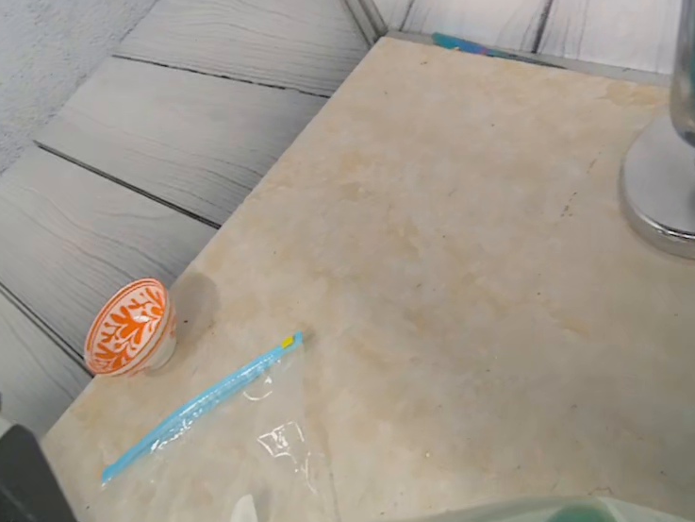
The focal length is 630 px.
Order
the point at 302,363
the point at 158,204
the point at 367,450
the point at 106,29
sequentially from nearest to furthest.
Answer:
the point at 367,450
the point at 302,363
the point at 106,29
the point at 158,204

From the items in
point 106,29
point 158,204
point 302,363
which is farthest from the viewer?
point 158,204

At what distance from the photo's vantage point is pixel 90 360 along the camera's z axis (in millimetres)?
700

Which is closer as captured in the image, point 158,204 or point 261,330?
point 261,330

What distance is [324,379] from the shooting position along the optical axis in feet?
1.952

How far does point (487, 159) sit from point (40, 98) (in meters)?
0.474

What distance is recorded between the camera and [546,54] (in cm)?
67.7

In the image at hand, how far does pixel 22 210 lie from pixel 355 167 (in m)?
0.367

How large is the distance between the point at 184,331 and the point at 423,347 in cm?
30.2

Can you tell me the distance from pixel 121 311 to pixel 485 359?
41.9 cm

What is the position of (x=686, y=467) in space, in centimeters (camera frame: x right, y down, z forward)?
(21.9, 12.3, 41.2)

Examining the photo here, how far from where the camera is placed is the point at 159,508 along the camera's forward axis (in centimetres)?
61.4

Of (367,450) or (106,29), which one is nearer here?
(367,450)

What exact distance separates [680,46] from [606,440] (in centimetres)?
25.4

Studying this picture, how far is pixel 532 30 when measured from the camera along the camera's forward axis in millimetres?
669

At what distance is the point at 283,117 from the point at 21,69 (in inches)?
12.23

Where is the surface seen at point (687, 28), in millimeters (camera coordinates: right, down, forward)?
(220, -140, 394)

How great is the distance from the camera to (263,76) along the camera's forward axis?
2.641 feet

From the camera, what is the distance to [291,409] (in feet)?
1.963

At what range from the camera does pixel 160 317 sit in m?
0.672

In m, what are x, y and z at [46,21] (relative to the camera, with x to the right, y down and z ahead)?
(-0.311, -0.233, 0.653)

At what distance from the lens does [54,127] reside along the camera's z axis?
0.688 m

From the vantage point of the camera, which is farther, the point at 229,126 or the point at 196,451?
the point at 229,126
